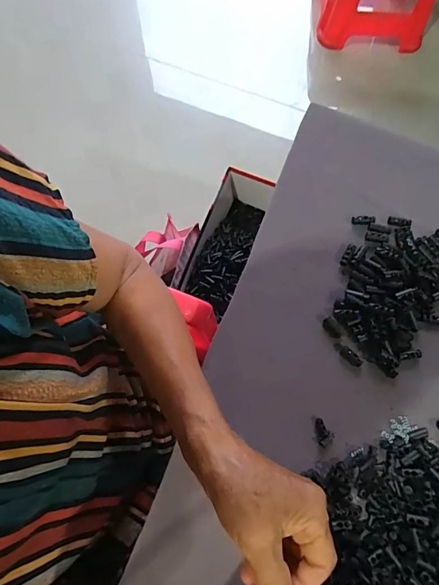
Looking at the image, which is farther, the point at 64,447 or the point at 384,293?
the point at 384,293

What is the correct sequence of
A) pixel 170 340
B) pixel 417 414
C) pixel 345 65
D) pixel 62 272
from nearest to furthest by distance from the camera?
1. pixel 62 272
2. pixel 170 340
3. pixel 417 414
4. pixel 345 65

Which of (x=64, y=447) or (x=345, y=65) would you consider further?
(x=345, y=65)

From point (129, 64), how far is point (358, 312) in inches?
59.70

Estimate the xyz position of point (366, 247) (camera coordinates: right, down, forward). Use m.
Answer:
(0.163, -0.045, 0.389)

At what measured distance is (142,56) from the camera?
1438 millimetres

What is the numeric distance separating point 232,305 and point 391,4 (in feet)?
4.544

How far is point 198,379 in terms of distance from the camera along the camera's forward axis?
0.270 m

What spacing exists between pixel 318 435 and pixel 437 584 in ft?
0.467

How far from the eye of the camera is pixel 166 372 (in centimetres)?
27.4

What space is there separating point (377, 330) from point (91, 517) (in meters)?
0.332

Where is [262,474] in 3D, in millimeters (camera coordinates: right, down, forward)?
(28, 117, 219)

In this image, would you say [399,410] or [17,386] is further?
[399,410]

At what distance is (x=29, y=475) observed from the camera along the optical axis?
0.774 ft

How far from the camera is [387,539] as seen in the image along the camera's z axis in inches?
11.80

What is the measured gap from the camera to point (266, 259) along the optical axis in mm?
392

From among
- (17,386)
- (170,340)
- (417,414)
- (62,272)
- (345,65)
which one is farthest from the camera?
(345,65)

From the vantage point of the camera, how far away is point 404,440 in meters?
0.333

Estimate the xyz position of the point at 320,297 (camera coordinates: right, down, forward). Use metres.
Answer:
(0.109, 0.008, 0.377)

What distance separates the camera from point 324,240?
0.396 meters

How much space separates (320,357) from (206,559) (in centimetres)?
22.0

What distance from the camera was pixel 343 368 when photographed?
358 millimetres

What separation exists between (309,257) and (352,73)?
1.111 metres
